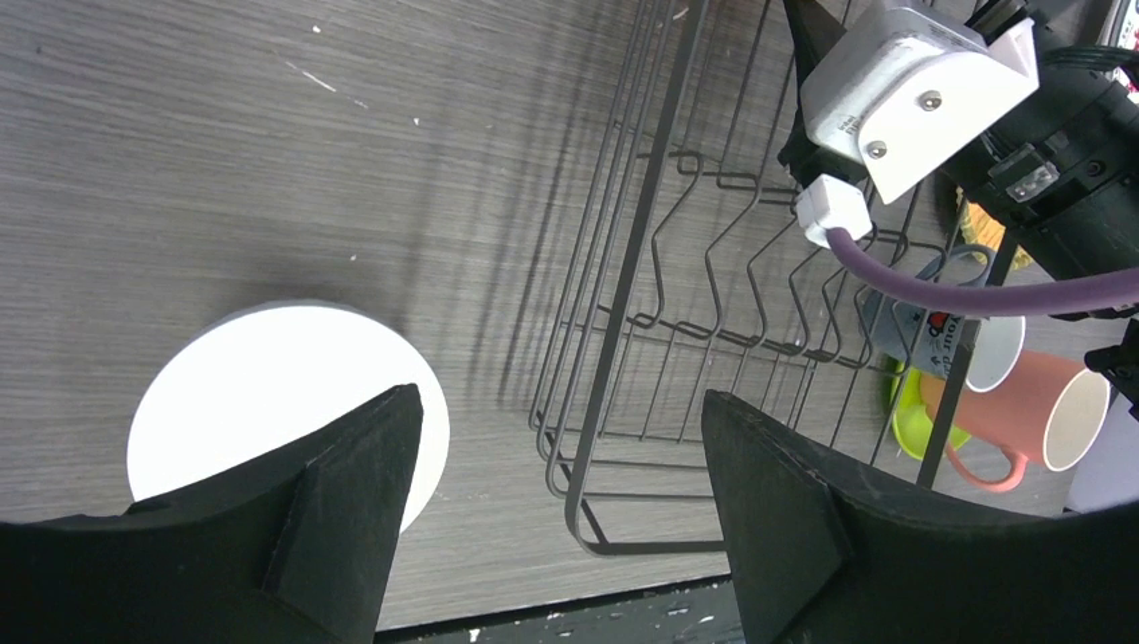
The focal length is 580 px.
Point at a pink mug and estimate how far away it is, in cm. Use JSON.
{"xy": [1037, 416], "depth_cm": 40.9}
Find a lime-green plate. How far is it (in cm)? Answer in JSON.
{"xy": [911, 421], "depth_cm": 49.1}
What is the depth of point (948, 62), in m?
0.156
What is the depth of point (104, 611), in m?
0.052
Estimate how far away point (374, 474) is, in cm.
11.3
